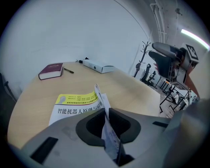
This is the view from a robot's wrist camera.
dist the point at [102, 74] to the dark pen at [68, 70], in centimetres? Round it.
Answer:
Roughly 29 centimetres.
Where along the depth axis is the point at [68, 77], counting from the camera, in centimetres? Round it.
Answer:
Roughly 28 centimetres.
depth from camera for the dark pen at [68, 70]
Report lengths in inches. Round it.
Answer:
Roughly 14 inches.
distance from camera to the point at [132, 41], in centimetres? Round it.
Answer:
Roughly 96 centimetres.
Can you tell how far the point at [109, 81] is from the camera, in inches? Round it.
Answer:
Roughly 14 inches.
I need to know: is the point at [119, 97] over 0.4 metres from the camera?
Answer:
Nope.
